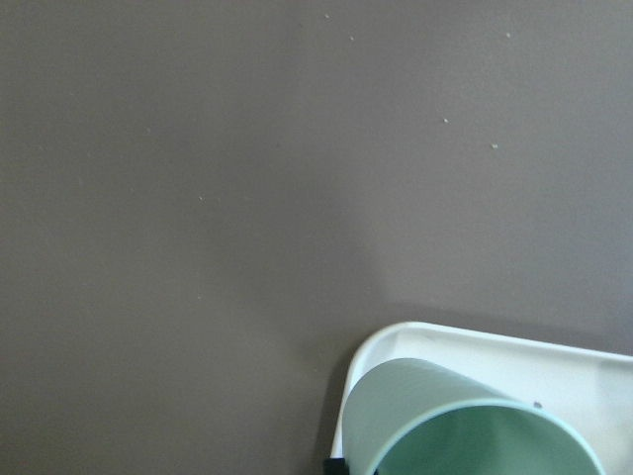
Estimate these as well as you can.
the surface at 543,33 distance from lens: 26 centimetres.
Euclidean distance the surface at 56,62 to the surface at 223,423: 20 centimetres.
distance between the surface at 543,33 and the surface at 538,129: 5 centimetres.
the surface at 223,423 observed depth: 24 centimetres.
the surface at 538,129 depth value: 26 centimetres.
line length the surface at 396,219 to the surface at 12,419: 22 centimetres.
